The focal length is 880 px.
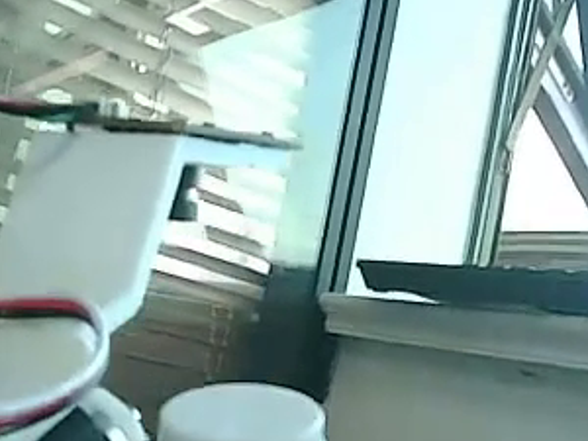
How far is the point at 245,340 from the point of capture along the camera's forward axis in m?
0.71

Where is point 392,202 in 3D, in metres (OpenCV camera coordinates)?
(0.080, -0.014, 0.715)

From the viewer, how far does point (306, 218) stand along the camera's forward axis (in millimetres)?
719

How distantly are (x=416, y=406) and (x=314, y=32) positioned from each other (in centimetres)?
31.0

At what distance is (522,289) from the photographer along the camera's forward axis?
1.791 feet

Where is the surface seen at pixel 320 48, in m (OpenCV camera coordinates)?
(0.021, -0.139, 0.728)

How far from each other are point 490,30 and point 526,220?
16.2 centimetres

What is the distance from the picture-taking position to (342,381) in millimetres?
721

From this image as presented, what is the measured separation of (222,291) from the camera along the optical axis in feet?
2.31

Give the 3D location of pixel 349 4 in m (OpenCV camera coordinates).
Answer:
(0.045, -0.173, 0.730)

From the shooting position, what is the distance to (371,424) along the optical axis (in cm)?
68.6

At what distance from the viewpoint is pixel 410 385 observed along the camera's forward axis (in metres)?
0.66

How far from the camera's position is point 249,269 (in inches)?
28.06

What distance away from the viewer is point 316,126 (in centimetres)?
72.6
